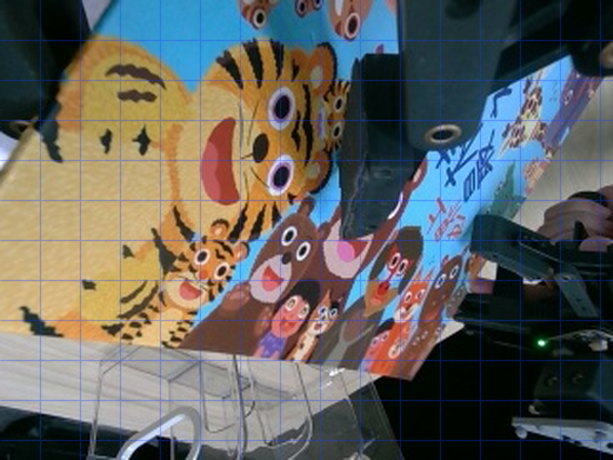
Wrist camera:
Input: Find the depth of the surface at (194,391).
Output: 38.7 cm
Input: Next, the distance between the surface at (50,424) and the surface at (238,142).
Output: 183.4 cm
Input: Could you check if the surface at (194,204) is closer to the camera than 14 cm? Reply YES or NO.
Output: YES
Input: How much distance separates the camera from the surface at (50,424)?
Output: 149.0 cm
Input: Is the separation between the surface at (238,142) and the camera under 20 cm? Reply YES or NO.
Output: YES
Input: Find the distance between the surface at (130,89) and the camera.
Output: 6.2 cm
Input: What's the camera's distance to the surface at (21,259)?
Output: 6.1 cm
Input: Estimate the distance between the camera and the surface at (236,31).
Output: 7.1 cm
